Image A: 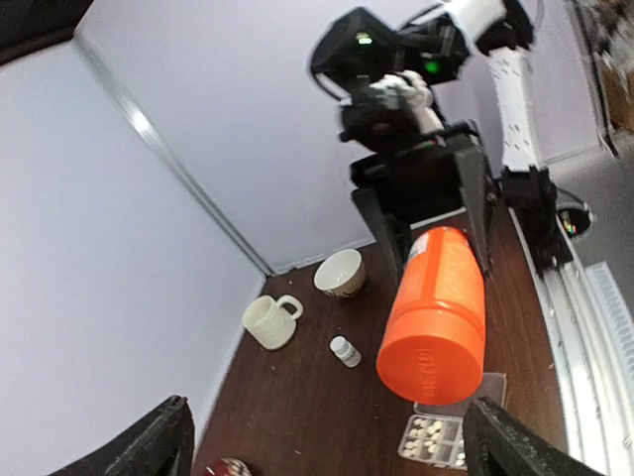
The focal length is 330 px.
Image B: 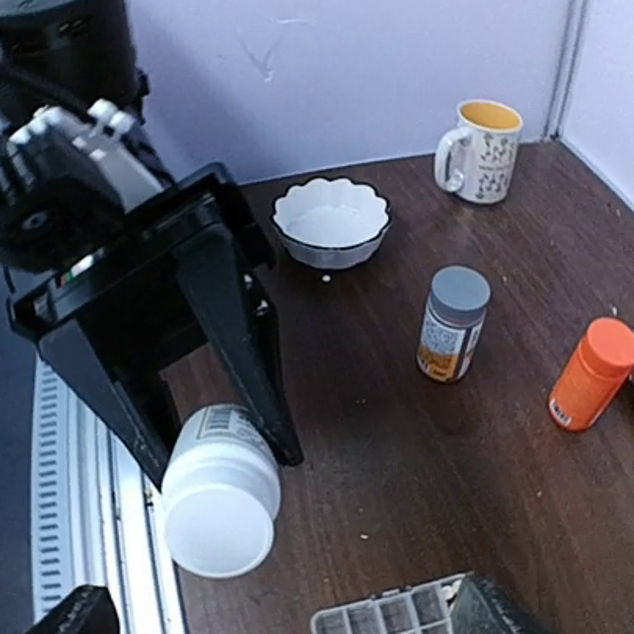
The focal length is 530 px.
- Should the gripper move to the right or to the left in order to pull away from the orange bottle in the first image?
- left
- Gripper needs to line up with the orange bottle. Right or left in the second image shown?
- right
